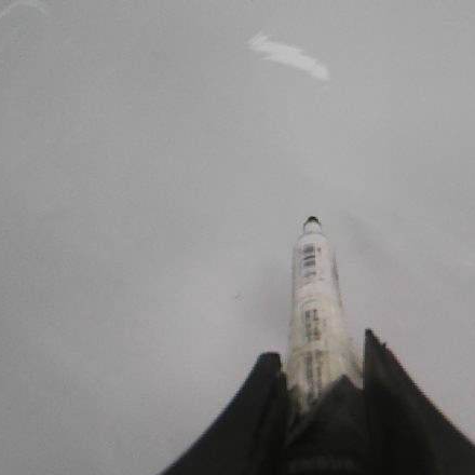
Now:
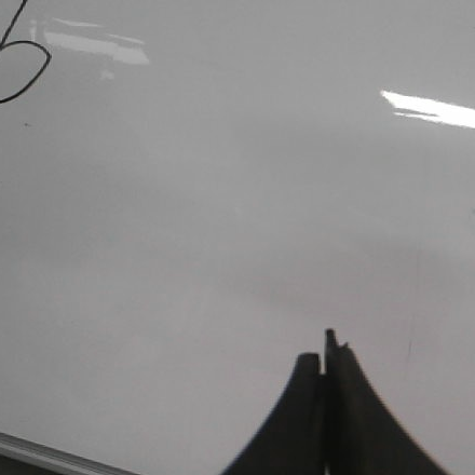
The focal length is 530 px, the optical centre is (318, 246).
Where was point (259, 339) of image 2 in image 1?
out of view
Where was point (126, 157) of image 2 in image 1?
hidden
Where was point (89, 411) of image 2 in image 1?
out of view
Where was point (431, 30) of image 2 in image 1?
out of view
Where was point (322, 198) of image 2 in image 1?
out of view
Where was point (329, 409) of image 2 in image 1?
on the gripper
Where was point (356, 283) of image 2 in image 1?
out of view
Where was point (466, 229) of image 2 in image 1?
out of view
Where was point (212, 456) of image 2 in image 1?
out of view
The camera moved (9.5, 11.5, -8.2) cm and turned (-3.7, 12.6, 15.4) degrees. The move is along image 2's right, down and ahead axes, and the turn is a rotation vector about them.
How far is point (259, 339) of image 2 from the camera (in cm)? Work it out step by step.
Same point in image 1: out of view, so can't triangulate
Estimated depth ≈ 36.4 cm
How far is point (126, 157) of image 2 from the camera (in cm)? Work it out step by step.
Same point in image 1: hidden, so can't triangulate
Estimated depth ≈ 35.2 cm
